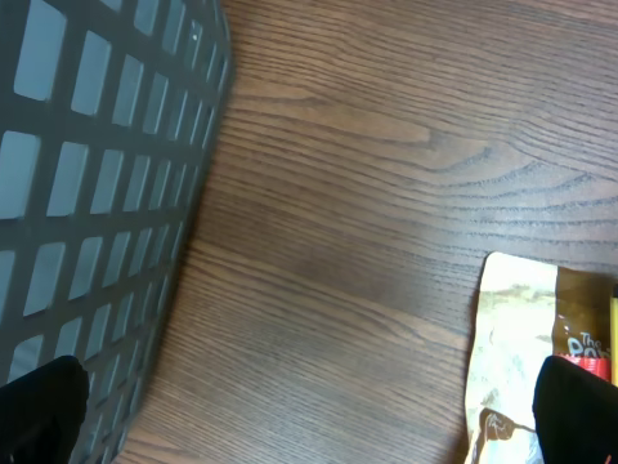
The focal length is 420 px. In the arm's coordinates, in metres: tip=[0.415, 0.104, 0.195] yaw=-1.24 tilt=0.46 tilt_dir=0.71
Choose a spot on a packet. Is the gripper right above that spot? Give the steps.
Packet: at (543, 302)
Spot straight below the gripper: (352, 271)
Offset right in the image ≈ 0.121 m
Offset up in the image ≈ -0.014 m
Image right, in the arm's axes = (cos(yaw), sin(yaw)) = (cos(-1.24), sin(-1.24)) = (0.325, -0.946)
Image up, in the arm's axes = (-sin(yaw), cos(yaw)) = (0.946, 0.325)
Move = offset right × image right + offset up × image up = 0.121 × (0.325, -0.946) + (-0.014) × (0.946, 0.325) = (0.026, -0.119) m
New position = tip + move = (0.415, 0.104) + (0.026, -0.119) = (0.441, -0.015) m
Length of the move = √(0.026² + (-0.119)²) = 0.122 m
Lined up (within 0.02 m)? 0.122 ≥ 0.02, so no
